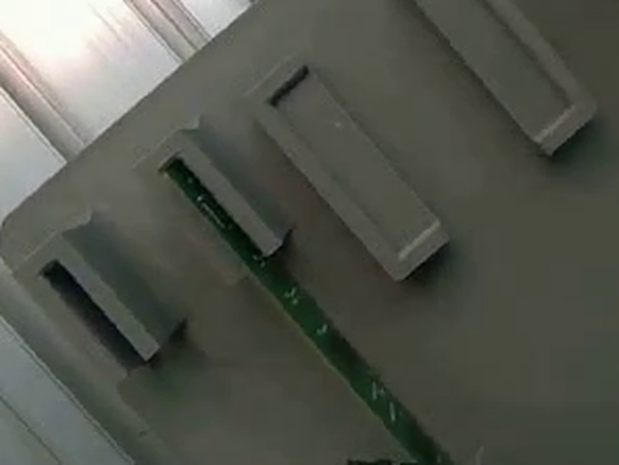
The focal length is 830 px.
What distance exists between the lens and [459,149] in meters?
0.206

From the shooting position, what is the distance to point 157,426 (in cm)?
21.8

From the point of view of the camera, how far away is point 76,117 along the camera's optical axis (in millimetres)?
215

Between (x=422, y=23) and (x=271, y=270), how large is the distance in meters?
0.072

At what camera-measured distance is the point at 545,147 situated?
0.195m

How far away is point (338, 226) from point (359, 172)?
0.056 ft

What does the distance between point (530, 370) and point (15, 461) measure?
0.137 metres

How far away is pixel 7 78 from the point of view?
21.5cm

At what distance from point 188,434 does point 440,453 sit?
0.065 meters

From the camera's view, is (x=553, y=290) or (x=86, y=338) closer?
(x=86, y=338)

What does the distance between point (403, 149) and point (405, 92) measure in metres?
0.014

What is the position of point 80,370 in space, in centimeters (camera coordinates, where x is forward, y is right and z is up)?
(22.1, -6.0, -3.6)

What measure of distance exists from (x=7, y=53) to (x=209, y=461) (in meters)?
0.118

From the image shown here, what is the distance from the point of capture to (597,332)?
21.1 centimetres

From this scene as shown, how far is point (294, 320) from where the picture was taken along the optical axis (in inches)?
8.14

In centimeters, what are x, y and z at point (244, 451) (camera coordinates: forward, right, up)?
(21.8, -1.6, -5.6)

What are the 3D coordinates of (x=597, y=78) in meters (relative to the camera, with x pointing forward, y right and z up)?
(0.204, 0.073, 0.039)

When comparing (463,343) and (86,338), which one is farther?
(463,343)

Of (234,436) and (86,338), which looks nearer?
(86,338)

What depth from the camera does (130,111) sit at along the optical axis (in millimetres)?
208

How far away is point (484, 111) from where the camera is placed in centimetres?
20.5
